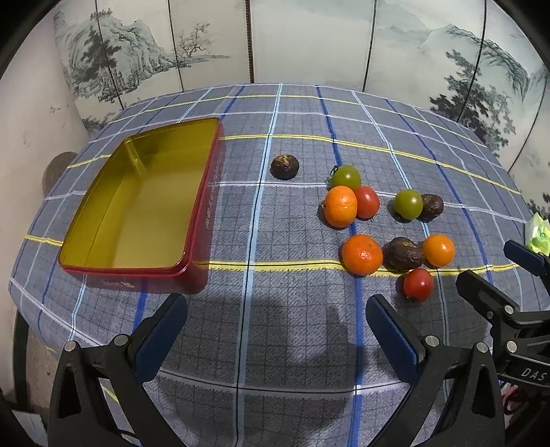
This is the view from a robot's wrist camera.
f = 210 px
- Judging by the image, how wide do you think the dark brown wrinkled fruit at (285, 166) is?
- 3.5 cm.
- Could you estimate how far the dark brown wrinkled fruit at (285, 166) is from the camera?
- 24.4 cm.
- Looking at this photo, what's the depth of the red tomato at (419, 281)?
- 15.2 cm.
